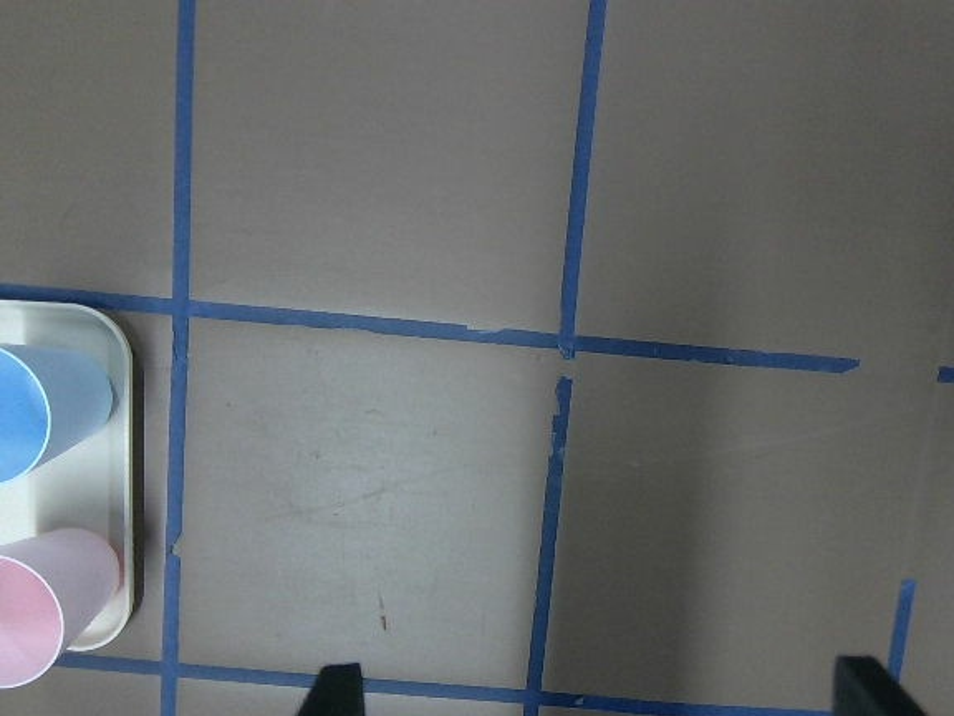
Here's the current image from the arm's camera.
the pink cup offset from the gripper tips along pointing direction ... 0.261 m
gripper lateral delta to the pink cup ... Left: 0.280 m
